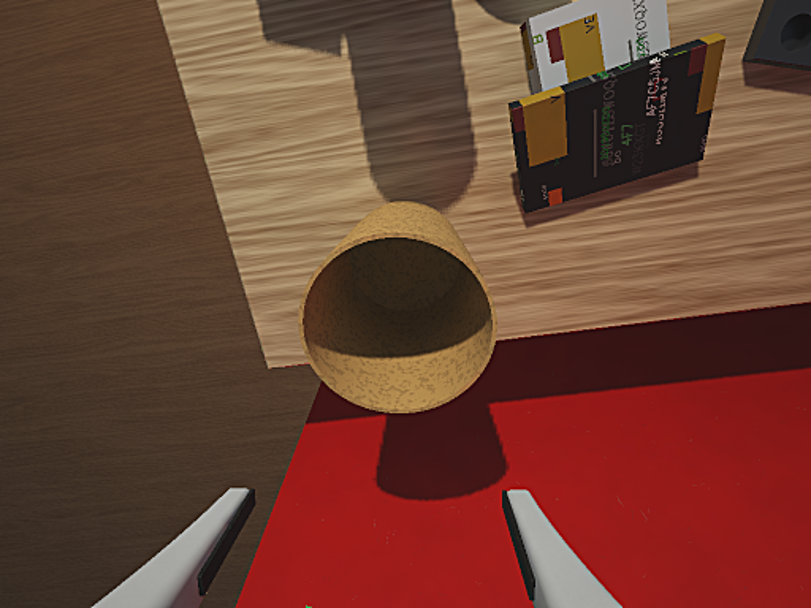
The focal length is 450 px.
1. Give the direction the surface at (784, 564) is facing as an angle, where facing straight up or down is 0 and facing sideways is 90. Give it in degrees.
Around 90°.
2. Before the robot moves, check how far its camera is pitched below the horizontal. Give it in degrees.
Around 68°.
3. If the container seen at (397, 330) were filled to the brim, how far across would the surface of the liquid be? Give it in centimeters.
Around 10.5 cm.
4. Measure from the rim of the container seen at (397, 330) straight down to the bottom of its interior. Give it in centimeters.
Around 13.6 cm.
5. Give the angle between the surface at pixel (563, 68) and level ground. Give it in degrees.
Around 0°.
